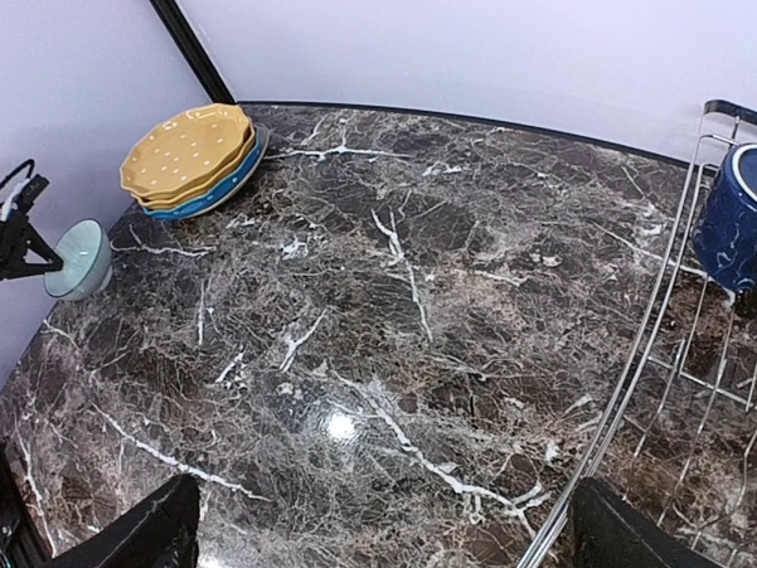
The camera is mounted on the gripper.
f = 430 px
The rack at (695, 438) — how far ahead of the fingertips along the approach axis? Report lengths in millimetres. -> 110 millimetres
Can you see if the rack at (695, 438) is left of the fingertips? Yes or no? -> No
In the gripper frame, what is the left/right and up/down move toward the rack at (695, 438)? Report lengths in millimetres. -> 223 millimetres to the right, 114 millimetres down
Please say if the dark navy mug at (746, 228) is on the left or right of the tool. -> Right
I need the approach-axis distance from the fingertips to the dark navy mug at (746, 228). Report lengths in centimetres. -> 15.1 centimetres
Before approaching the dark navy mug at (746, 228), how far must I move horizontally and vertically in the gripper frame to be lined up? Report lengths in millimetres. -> 242 millimetres to the right, 31 millimetres up
